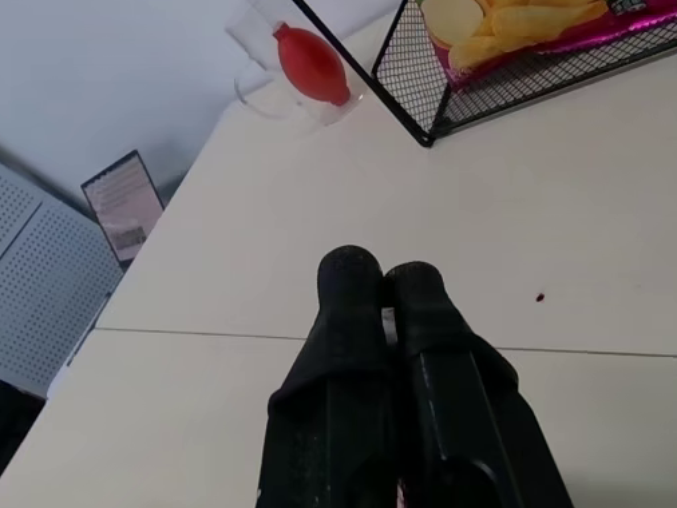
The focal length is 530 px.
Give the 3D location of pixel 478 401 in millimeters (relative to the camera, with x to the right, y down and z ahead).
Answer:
(17, 18, 63)

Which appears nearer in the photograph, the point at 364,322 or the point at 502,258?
the point at 364,322

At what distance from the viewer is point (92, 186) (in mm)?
1075

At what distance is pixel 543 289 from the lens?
0.759 ft

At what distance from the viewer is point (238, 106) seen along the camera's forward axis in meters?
0.756

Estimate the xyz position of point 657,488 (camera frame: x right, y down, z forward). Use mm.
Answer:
(98, 72, 163)

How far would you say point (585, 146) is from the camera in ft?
0.863

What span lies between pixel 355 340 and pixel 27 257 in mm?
1432

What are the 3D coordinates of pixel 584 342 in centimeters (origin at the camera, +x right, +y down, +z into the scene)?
(9.5, 3.4, 20.5)

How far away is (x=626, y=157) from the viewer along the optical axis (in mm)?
242

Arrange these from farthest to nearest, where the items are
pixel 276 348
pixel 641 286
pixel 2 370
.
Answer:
1. pixel 2 370
2. pixel 276 348
3. pixel 641 286

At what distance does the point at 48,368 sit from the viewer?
1288 mm

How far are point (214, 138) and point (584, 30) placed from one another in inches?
21.90

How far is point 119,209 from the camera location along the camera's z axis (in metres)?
1.029

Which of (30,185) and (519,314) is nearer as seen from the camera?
(519,314)

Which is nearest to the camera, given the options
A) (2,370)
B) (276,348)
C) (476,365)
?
(476,365)

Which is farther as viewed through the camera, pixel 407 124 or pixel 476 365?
pixel 407 124

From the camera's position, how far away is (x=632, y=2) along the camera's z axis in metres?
0.265

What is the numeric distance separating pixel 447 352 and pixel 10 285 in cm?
143.3

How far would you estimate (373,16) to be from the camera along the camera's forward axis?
576 millimetres

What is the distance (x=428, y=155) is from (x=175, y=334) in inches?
10.59

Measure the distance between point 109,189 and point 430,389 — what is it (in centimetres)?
107.9

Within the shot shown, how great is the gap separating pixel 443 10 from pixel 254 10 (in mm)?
208
